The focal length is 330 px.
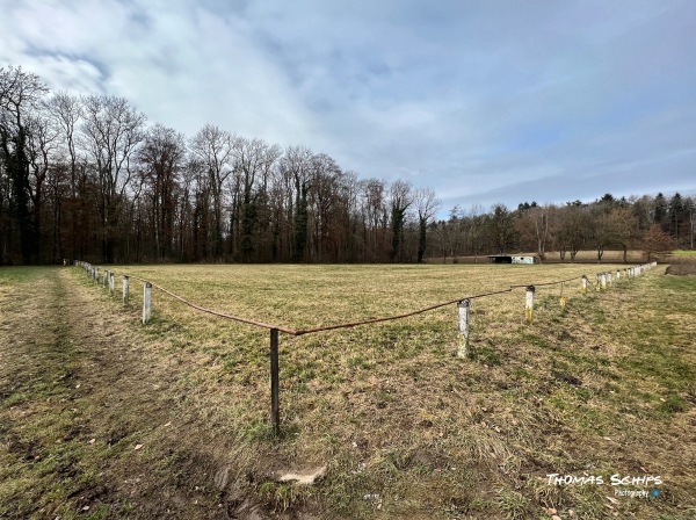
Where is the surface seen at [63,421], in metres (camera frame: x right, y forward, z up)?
(-3.53, 4.09, -2.01)

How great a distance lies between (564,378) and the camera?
5.32m

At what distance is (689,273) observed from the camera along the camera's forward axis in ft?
106

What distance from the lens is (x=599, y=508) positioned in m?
2.68

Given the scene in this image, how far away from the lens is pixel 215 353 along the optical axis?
6.29 meters

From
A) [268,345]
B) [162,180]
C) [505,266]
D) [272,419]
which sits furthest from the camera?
[505,266]

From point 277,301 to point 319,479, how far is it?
30.9 ft

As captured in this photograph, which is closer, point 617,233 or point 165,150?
point 165,150

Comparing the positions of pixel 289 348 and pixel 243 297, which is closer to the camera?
pixel 289 348

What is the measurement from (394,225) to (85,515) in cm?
6909

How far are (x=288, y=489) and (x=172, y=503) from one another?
1.00 meters

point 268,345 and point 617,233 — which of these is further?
point 617,233

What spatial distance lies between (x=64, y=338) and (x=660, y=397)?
36.9 feet

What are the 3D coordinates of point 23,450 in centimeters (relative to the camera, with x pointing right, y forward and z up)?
(-344, 350, -203)

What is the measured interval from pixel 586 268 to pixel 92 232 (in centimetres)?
6277

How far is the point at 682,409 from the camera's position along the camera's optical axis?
4387 millimetres

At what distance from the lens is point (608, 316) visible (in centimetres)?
1022

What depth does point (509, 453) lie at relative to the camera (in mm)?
3391

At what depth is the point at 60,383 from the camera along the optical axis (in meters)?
5.16

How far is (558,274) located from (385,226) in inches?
1674

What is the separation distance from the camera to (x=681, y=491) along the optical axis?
2877 millimetres

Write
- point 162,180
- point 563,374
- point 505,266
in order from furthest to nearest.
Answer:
1. point 505,266
2. point 162,180
3. point 563,374

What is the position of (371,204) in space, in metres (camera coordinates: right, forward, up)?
(4.97, 69.00, 11.52)
